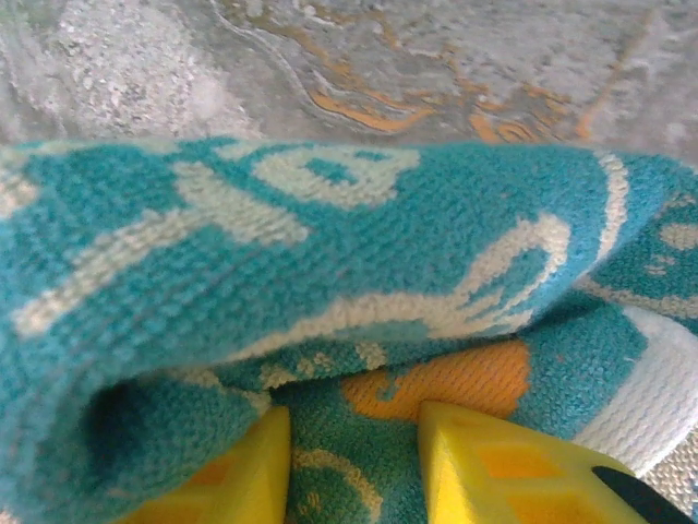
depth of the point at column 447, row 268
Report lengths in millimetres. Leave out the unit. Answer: 65
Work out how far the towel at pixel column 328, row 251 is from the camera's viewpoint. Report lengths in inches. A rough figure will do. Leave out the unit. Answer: 2
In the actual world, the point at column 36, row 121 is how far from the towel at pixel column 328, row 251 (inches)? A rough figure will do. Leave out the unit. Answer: 6
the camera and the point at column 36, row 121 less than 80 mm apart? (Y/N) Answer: N
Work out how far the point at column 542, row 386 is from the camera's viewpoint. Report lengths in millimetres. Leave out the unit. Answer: 83
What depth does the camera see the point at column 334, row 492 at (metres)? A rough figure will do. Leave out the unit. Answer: 0.09
